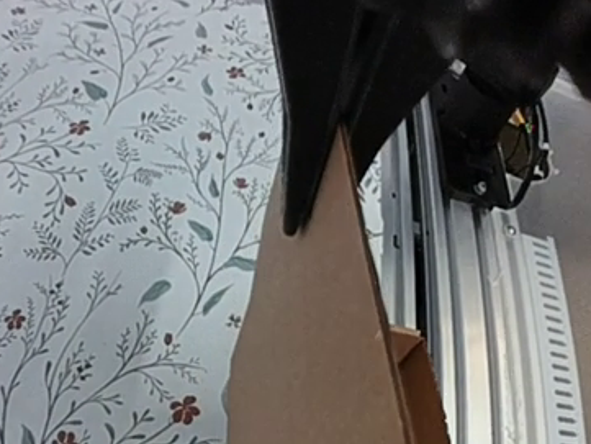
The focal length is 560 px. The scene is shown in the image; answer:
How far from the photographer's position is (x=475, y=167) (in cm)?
50.3

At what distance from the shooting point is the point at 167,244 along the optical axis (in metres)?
0.382

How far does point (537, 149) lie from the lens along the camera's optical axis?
1.834ft

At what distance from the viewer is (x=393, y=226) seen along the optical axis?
1.467 feet

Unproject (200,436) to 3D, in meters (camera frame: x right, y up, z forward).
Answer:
(-0.054, -0.124, 0.304)

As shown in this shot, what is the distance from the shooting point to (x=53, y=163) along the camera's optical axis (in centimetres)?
40.3

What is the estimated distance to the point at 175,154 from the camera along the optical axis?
1.436 ft

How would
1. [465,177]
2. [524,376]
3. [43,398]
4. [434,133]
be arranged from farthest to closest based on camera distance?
[434,133] > [465,177] > [524,376] > [43,398]

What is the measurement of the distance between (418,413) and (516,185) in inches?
12.78

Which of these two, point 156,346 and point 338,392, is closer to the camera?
point 338,392

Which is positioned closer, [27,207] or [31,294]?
[31,294]

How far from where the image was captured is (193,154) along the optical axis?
44.2 centimetres

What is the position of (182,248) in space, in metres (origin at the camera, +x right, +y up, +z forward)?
(-0.079, -0.018, 0.384)

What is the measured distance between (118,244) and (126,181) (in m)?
0.060

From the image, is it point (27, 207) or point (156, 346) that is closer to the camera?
point (156, 346)

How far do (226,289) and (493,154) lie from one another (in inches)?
12.03

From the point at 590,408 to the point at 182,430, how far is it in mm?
311

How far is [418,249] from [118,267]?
23.4cm

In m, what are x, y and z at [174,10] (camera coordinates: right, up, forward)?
(-0.128, 0.232, 0.571)

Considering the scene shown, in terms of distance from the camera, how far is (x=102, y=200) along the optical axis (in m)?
0.392

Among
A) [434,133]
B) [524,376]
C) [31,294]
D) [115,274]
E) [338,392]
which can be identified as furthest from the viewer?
[434,133]

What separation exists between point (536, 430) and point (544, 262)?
162 millimetres

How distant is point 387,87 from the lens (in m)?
0.125
